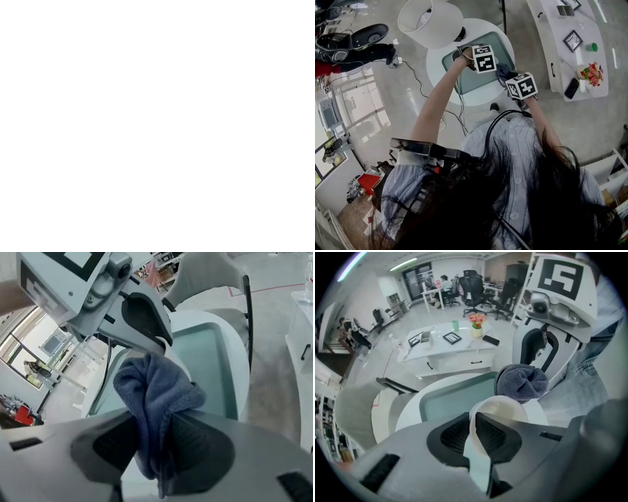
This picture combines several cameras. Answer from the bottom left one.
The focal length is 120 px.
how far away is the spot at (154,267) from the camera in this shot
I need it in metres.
2.080 m

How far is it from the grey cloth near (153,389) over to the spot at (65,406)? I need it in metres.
2.792 m

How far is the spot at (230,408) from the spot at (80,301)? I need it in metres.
0.205 m

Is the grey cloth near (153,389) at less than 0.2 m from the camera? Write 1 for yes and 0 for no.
1

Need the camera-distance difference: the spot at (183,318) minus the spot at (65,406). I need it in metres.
-1.768 m

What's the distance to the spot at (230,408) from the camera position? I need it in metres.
0.150 m

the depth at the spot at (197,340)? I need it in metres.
0.250 m

